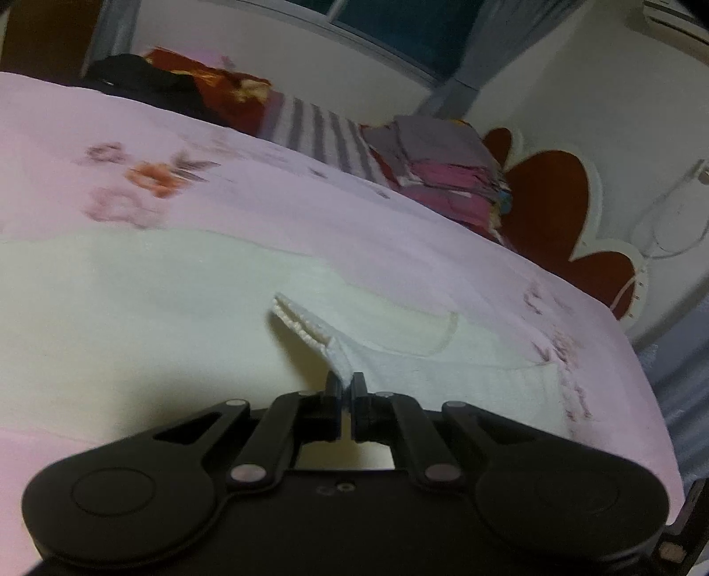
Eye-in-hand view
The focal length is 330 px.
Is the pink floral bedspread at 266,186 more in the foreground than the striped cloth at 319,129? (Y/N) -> Y
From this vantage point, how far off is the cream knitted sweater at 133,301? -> 16.0 cm
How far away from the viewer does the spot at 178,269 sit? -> 19.0 cm
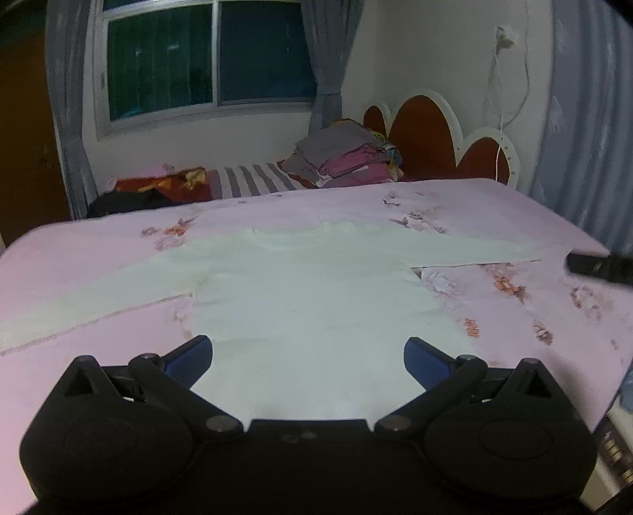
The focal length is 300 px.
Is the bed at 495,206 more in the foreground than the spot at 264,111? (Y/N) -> Y
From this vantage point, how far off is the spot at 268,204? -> 68.5 cm
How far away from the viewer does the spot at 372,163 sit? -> 156.2 cm
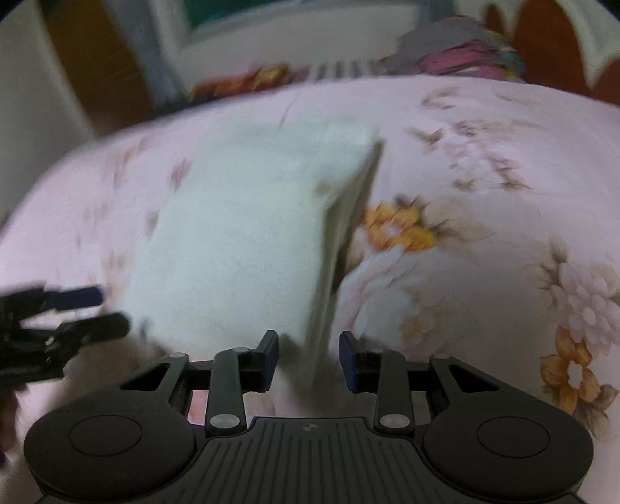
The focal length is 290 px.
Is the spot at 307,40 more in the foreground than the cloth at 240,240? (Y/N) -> N
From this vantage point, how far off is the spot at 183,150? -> 38.6 cm
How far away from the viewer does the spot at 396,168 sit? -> 27.3 cm
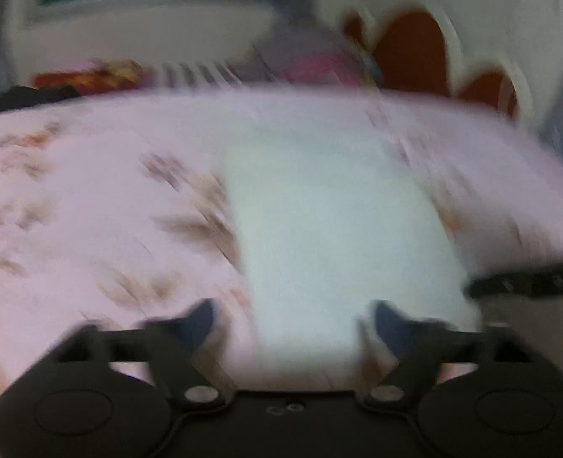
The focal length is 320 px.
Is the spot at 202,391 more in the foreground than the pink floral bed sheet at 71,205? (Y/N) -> Y
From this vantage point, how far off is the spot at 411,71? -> 124.8 cm
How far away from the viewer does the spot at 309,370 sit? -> 16.7 cm
